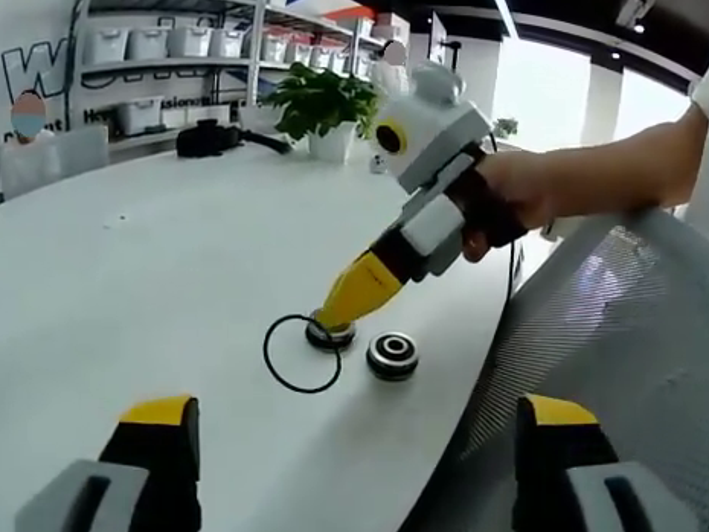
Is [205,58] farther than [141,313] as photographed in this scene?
Yes

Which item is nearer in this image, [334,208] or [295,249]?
[295,249]

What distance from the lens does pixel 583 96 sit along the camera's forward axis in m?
3.822

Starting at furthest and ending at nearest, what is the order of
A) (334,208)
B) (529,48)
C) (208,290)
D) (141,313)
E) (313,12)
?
(529,48) → (313,12) → (334,208) → (208,290) → (141,313)

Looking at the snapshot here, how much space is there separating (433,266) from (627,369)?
14.9 cm

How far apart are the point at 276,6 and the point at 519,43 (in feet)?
13.990

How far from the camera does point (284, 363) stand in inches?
9.94

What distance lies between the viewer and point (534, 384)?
0.745 ft

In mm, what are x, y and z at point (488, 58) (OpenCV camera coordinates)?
(2299, -3596, 4403)

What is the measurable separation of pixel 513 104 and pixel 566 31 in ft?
5.590

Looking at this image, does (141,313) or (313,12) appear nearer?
(141,313)

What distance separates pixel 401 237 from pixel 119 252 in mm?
414

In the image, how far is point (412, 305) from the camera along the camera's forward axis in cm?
34.0

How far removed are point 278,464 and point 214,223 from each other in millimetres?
402

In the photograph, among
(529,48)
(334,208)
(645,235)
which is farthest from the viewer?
(529,48)

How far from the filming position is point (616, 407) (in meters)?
0.132

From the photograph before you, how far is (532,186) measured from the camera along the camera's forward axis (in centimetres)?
20.3

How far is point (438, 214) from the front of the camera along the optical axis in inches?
6.66

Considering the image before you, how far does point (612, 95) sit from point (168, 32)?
6116 millimetres

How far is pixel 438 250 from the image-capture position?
0.176 metres

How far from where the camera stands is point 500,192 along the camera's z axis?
206 millimetres

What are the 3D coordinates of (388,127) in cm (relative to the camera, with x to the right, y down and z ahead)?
(2.3, -9.7, 21.0)

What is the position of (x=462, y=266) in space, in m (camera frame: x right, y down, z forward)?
(0.149, 0.001, 0.427)
